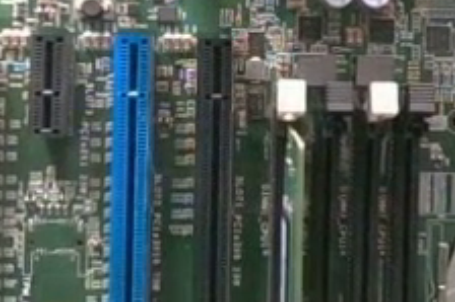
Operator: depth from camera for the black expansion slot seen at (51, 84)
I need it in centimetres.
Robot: Around 19.7 centimeters
